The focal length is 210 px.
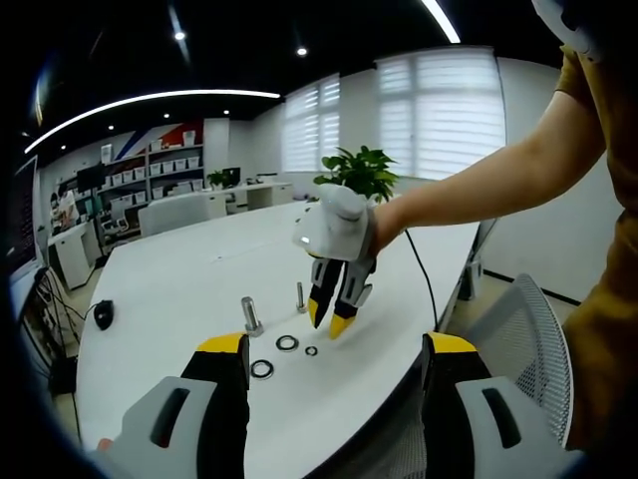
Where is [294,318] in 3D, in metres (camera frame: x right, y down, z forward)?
(-0.061, 0.134, 0.361)

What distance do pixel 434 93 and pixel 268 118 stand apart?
355.8 centimetres

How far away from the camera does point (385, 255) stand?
62.8 cm

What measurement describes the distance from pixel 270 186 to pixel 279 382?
114.10 inches

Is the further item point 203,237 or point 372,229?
point 203,237

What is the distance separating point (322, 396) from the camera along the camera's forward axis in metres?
0.215

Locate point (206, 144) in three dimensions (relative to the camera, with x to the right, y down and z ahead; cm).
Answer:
(-259.7, -214.5, 360.4)

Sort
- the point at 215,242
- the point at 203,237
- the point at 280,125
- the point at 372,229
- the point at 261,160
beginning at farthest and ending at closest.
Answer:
the point at 261,160, the point at 280,125, the point at 203,237, the point at 215,242, the point at 372,229

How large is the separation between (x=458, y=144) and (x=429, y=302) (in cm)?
208.0

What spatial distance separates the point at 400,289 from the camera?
44.8 centimetres

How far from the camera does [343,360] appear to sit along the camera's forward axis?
0.273 meters

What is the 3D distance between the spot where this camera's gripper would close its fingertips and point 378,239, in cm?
15.9

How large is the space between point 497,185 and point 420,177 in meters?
2.214

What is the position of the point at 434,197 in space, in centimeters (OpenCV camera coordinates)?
(13.3, -6.0, 23.8)

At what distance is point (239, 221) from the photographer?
1.035 meters

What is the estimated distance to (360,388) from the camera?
22.5 cm

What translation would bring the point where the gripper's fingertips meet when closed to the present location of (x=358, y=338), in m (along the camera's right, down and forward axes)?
(0.045, 0.093, 0.199)

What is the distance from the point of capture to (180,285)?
43.1cm

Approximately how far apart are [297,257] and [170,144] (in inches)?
173.86

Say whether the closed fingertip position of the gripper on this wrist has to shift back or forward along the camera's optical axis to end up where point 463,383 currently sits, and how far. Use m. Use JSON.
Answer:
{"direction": "back", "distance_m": 0.059}

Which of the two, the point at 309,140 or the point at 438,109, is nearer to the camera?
the point at 438,109

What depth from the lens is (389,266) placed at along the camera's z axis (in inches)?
21.93

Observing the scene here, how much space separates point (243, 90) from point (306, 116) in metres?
1.418

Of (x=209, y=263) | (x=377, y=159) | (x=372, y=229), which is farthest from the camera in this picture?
(x=377, y=159)

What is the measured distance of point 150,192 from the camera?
2.793 metres

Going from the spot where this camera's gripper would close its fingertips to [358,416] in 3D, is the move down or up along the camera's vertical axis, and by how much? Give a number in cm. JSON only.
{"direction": "down", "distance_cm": 14.3}

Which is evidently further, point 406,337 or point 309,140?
point 309,140
